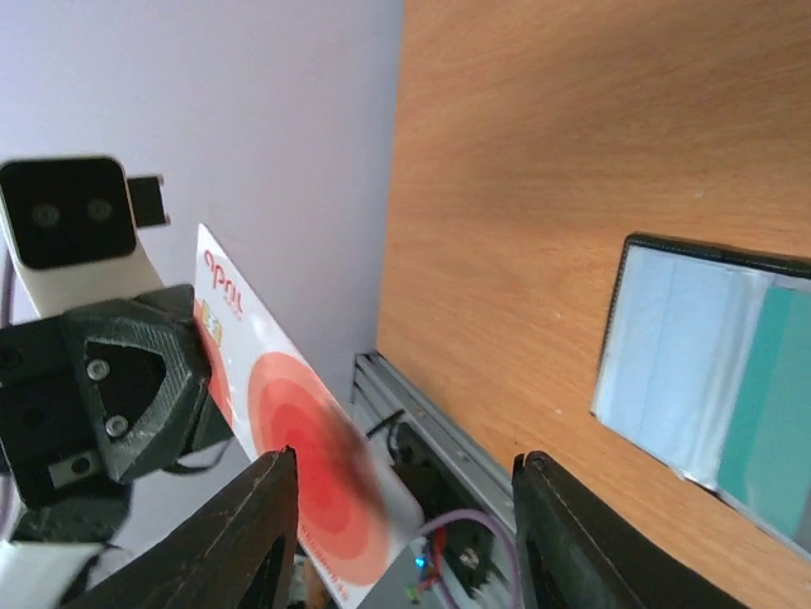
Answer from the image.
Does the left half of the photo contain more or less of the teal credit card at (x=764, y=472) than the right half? Less.
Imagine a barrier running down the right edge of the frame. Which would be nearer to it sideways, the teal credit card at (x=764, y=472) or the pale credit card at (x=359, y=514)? The teal credit card.
